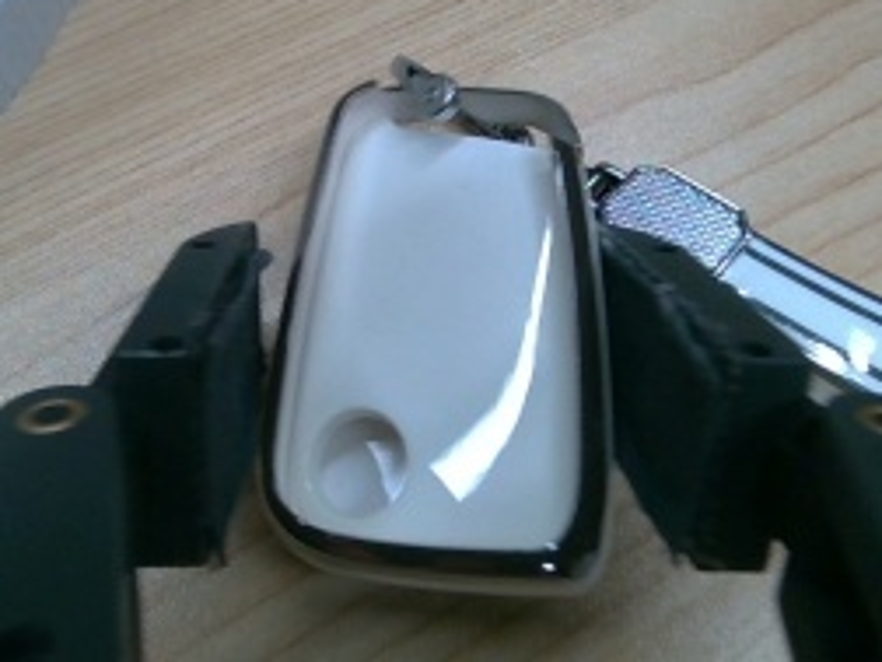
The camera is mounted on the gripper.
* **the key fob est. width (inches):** 1.3
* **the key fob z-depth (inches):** 3.0
